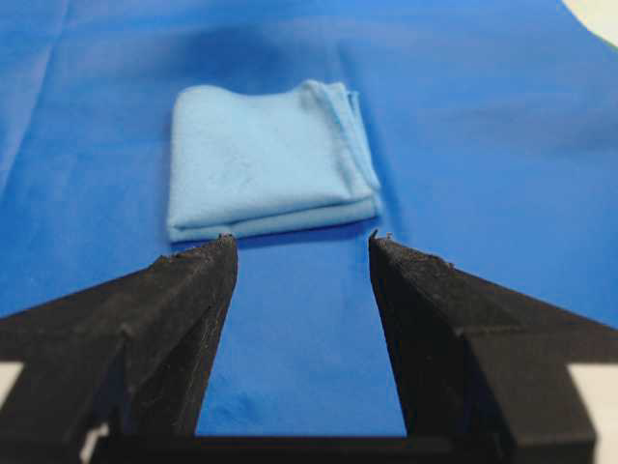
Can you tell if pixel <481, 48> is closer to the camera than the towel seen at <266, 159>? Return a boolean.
false
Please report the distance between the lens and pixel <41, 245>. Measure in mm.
419mm.
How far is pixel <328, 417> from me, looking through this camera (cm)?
It's about 32.5cm away.
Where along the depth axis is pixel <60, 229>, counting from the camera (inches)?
Roughly 16.9in.
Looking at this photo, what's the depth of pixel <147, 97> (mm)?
About 537mm.
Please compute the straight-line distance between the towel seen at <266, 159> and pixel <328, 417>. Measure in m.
Straight line: 0.195m.
